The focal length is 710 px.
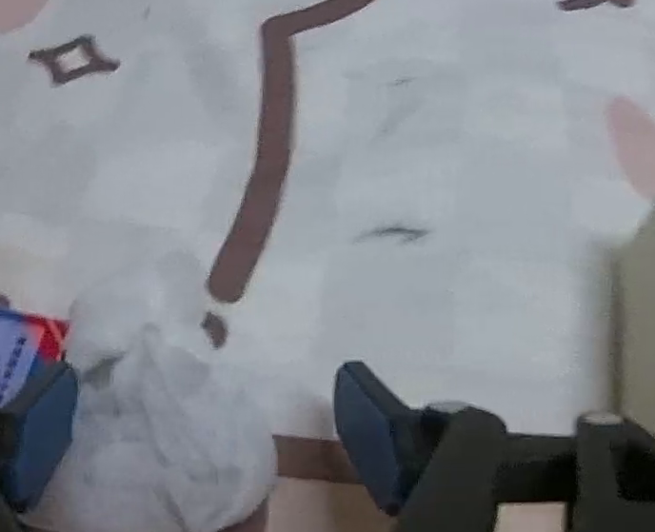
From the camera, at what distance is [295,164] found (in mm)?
233

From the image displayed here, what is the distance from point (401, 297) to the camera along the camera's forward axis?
0.212 metres

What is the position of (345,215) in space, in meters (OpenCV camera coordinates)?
(0.006, -0.016, 0.224)

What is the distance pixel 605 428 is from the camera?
89mm

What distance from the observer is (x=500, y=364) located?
20.2 cm

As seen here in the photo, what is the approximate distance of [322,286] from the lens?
0.213 metres

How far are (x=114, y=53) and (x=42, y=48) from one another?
3.2 centimetres

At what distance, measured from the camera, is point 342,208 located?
0.226 m

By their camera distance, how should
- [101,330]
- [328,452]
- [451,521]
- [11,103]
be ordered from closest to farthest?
[451,521] < [101,330] < [328,452] < [11,103]

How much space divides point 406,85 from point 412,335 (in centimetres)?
9.2

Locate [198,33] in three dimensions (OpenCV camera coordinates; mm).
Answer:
(-47, -87, 255)

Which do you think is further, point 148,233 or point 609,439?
point 148,233

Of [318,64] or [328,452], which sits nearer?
[328,452]

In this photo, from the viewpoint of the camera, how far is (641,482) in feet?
0.274

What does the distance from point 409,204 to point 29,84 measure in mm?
148

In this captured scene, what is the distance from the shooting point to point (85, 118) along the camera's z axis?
0.239 m

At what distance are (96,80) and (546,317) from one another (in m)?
0.178

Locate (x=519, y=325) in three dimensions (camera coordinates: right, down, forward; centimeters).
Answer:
(5.8, 1.8, 20.8)

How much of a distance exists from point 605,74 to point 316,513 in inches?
7.46

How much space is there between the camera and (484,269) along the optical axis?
0.216m

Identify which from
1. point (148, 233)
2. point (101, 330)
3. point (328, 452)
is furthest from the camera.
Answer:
point (148, 233)

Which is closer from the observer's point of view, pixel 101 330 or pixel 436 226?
pixel 101 330

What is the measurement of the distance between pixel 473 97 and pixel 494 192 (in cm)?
3.8
